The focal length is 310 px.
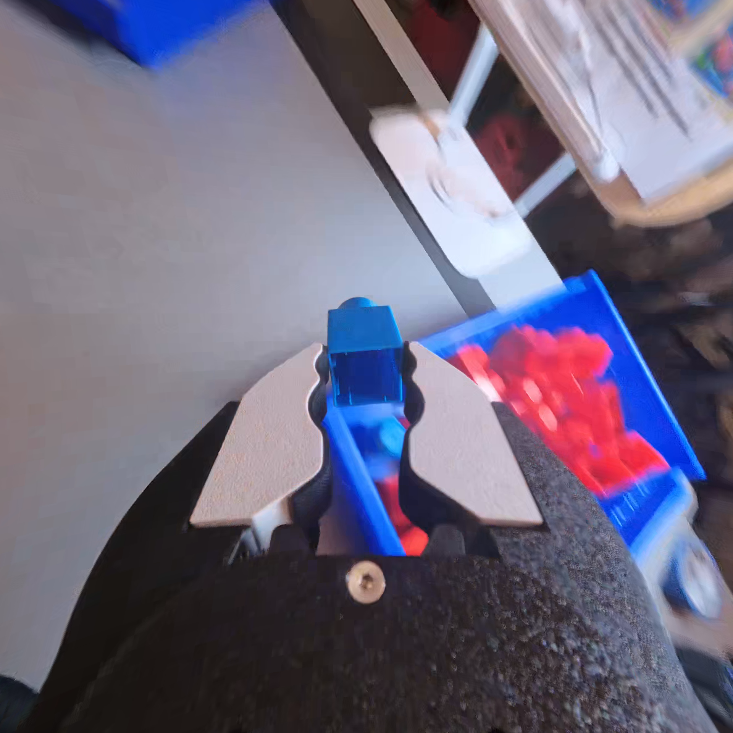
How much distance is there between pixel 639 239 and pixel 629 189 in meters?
2.557

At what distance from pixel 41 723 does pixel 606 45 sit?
40.4cm

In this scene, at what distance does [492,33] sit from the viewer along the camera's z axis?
0.851 ft

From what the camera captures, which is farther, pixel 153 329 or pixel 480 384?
pixel 480 384

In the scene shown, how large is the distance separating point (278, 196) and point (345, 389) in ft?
0.863

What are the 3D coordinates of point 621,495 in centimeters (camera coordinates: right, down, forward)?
(23.8, 12.0, 28.7)

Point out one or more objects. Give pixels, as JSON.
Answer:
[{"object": "blue block", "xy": [365, 353]}]

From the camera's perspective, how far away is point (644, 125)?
230mm

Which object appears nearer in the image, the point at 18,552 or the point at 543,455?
the point at 543,455

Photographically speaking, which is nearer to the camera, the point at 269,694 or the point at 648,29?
the point at 269,694

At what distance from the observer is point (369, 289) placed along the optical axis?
0.324 meters

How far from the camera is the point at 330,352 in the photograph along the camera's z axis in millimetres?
126

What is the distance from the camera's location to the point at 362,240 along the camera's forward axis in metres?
0.337

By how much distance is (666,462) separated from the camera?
0.986ft

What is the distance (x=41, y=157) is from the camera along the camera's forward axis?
0.242 metres

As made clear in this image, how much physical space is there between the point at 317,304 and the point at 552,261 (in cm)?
182.0

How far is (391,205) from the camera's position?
0.364m

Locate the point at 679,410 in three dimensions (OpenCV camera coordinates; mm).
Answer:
(1802, 252, 1771)
